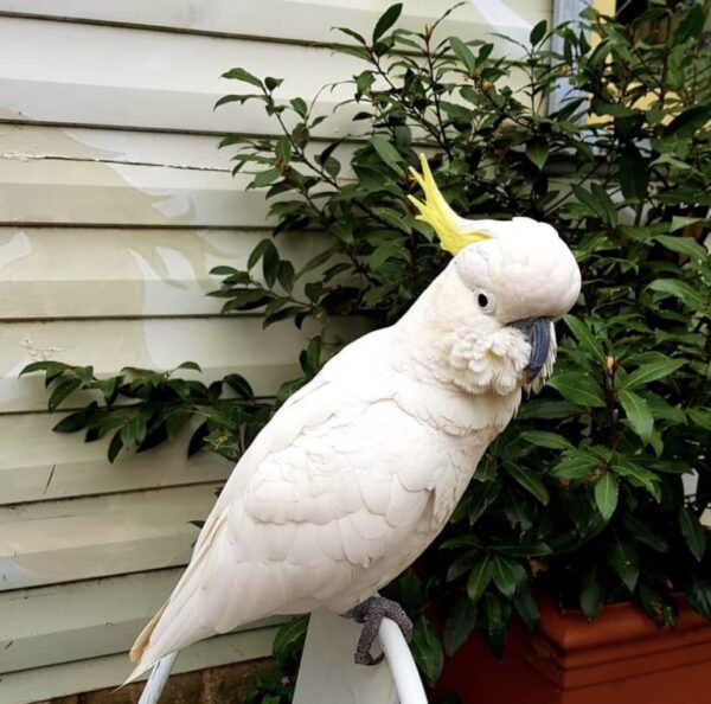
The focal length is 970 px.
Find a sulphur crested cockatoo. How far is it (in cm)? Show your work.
Position in the image: (376, 443)
Endpoints: (130, 678), (553, 230)
Apparent span = sqrt((553 - 130)**2 + (678 - 230)**2) = 616 px
True span ~ 42.7 cm
Depth = focal length * true span / apparent span = 970 * 42.7 / 616 = 67.2 cm
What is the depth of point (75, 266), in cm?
98.8
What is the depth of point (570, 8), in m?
1.11
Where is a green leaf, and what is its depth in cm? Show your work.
Position in the image: (427, 650)
Endpoints: (421, 616), (433, 684)
Apparent span = sqrt((433 - 421)**2 + (684 - 616)**2) = 69 px
True span ~ 5.9 cm
Depth = focal length * true span / apparent span = 970 * 5.9 / 69 = 82.9 cm
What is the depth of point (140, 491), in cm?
106.0
